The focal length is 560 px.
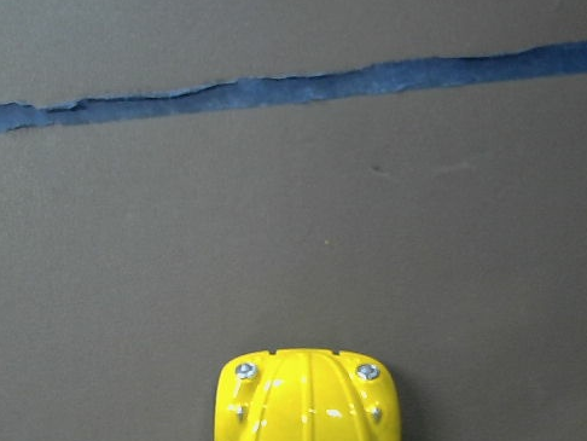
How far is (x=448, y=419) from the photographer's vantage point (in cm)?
15.9

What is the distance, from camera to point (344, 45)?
17.4cm

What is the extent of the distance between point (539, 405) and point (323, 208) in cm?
8.2

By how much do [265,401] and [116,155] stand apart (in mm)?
88

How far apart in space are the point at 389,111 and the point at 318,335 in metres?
0.070

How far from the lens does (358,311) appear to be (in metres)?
0.163

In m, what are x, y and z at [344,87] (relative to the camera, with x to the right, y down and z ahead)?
(0.015, -0.040, 0.172)

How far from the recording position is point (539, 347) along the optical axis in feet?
0.530

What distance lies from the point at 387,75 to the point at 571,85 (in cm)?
5.4

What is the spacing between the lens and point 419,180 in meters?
0.168

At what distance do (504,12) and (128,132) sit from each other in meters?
0.120

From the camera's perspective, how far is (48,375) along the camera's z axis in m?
0.161

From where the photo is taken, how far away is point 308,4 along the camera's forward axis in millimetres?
176

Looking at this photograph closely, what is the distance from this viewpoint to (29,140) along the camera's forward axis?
0.171 m

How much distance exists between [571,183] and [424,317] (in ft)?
0.191

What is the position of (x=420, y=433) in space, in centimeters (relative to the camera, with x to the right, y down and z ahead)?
(3.6, 6.0, 15.8)

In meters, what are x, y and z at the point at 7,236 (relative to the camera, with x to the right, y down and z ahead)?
(-0.087, 0.005, 0.167)

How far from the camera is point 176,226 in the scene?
0.547 feet
